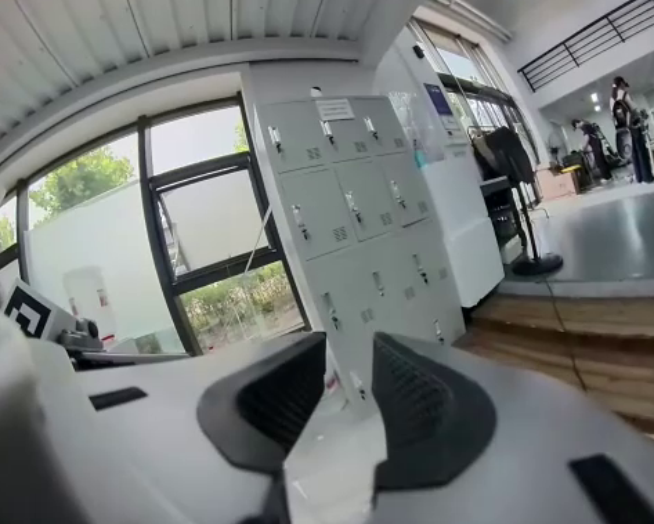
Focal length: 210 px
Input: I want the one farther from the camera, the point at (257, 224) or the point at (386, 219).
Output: The point at (257, 224).
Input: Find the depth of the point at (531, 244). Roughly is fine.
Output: 1.20 metres.
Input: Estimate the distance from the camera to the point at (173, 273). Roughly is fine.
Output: 1.46 metres.
